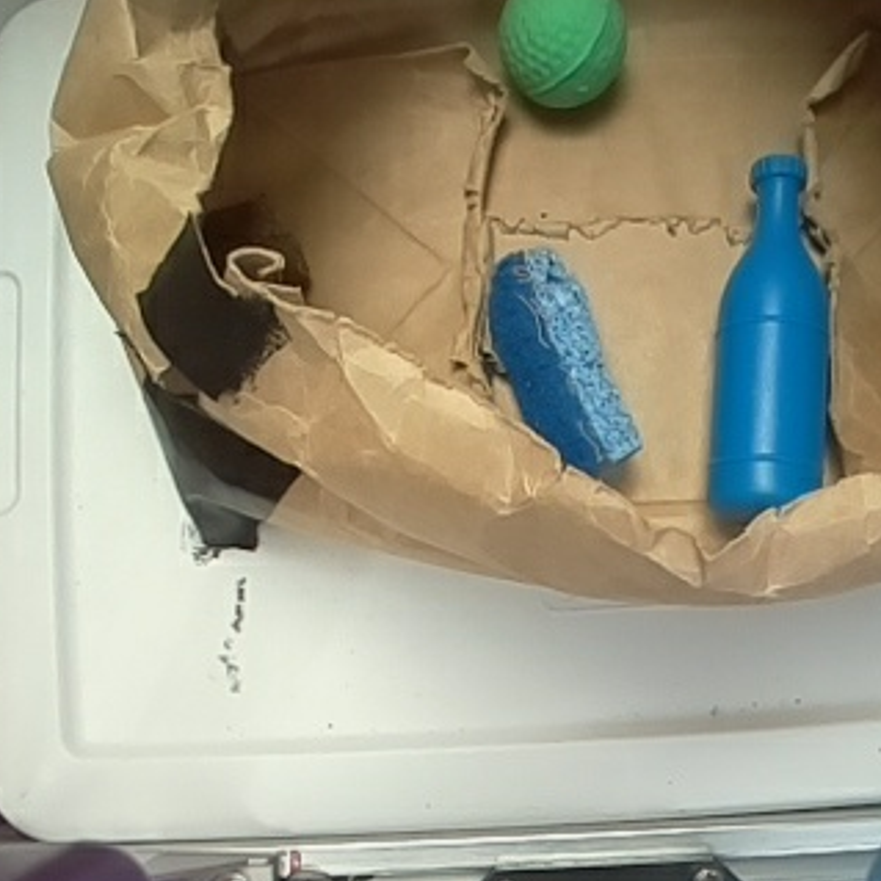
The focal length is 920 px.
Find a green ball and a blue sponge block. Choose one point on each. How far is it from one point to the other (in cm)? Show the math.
Green ball: at (562, 34), depth: about 26.9 cm
Blue sponge block: at (542, 318), depth: about 25.8 cm
Gap across the image: about 9.1 cm
Depth gap = 26.9 - 25.8 = 1.1 cm
Distance = sqrt(gap across the image^2 + depth gap^2) = sqrt(9.1^2 + 1.1^2) = 9.2 cm
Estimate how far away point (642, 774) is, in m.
0.275
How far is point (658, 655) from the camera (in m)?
0.278
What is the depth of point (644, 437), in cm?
28.3
